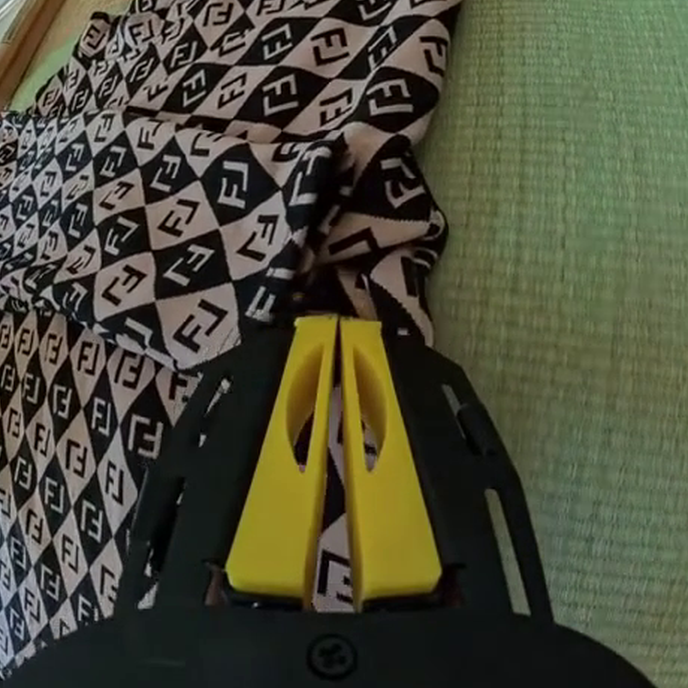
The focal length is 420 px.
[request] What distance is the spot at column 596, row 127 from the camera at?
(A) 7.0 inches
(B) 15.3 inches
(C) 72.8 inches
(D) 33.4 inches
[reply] (A) 7.0 inches
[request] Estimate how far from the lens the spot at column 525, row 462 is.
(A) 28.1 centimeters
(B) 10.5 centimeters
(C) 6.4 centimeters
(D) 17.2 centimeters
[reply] (D) 17.2 centimeters
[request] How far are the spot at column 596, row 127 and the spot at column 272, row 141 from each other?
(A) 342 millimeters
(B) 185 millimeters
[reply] (B) 185 millimeters
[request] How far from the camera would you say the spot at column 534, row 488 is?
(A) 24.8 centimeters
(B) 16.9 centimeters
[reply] (B) 16.9 centimeters
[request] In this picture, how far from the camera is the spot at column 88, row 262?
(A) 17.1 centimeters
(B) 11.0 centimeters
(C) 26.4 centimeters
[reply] (C) 26.4 centimeters
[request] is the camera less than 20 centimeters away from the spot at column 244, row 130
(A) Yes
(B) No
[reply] (B) No
